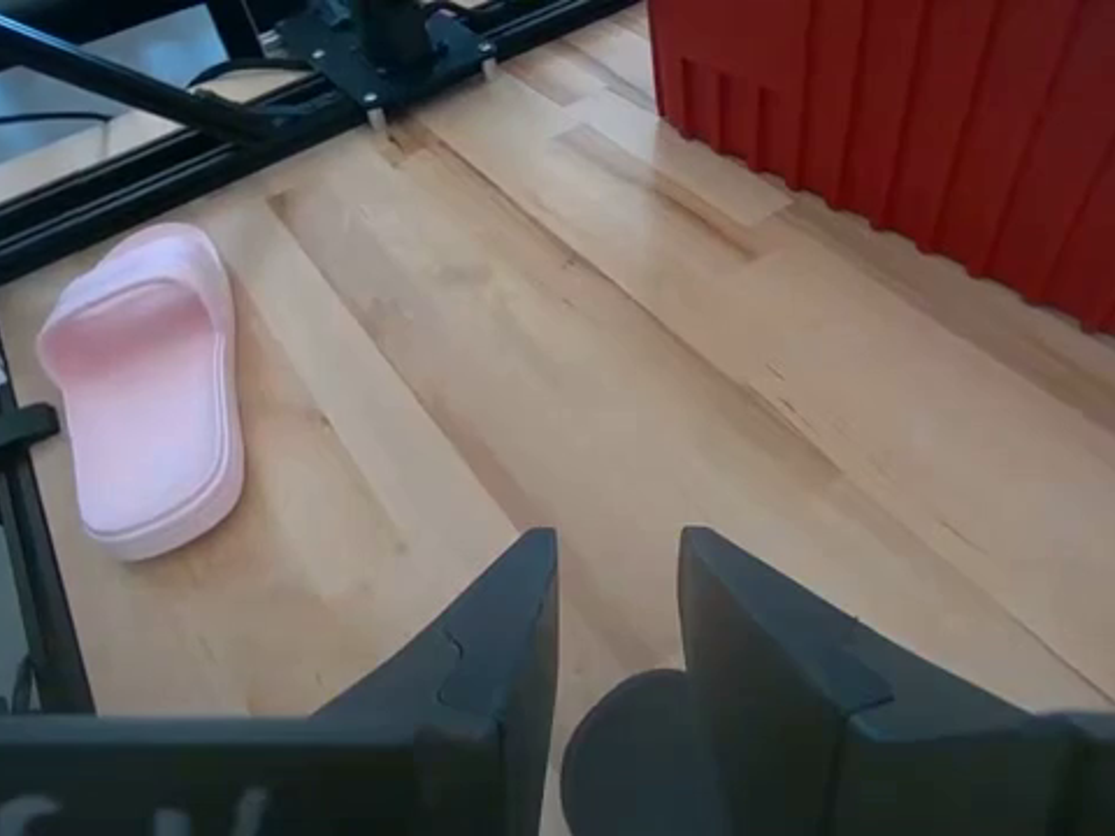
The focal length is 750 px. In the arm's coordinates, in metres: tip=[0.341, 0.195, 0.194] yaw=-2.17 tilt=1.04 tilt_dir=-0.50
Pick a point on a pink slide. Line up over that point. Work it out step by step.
Pink slide: pixel (135, 340)
Spot straight below the gripper: (683, 828)
Offset right in the image ≈ -0.280 m
Offset up in the image ≈ 0.246 m
Image right, in the arm's axes = (cos(yaw), sin(yaw)) = (cos(-2.17), sin(-2.17)) = (-0.564, -0.826)
Image up, in the arm's axes = (-sin(yaw), cos(yaw)) = (0.826, -0.564)
Move = offset right × image right + offset up × image up = -0.280 × (-0.564, -0.826) + 0.246 × (0.826, -0.564) = (0.361, 0.093) m
New position = tip + move = (0.341, 0.195) + (0.361, 0.093) = (0.702, 0.288) m
Length of the move = √(0.361² + 0.093²) = 0.373 m
Lined up already (within 0.02 m)? 0.373 ≥ 0.02, so no
